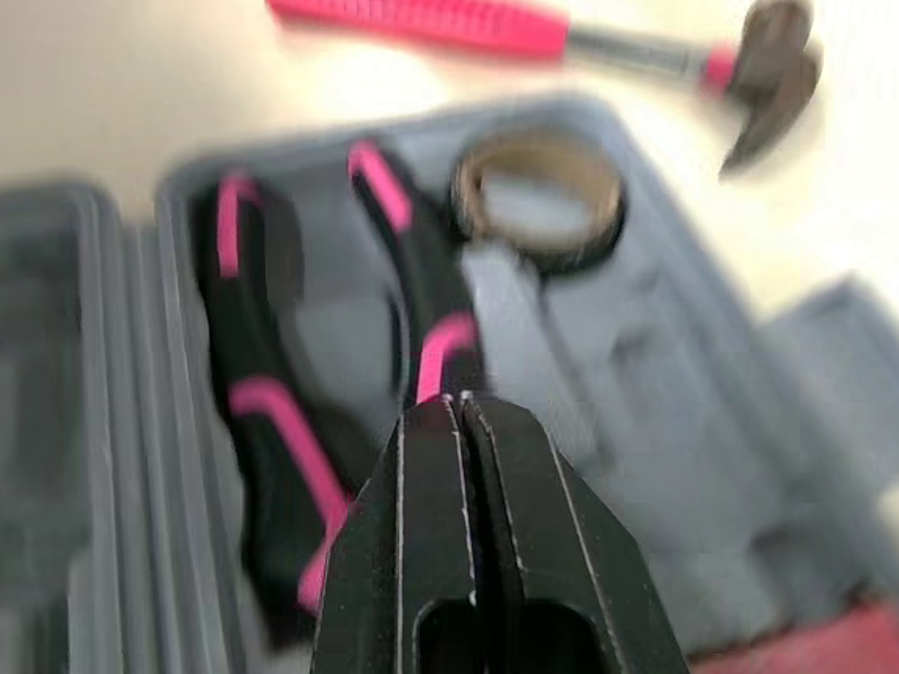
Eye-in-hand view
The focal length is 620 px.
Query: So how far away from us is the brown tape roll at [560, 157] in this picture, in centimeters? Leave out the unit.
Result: 15.5
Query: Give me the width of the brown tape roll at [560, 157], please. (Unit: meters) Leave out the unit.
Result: 0.042
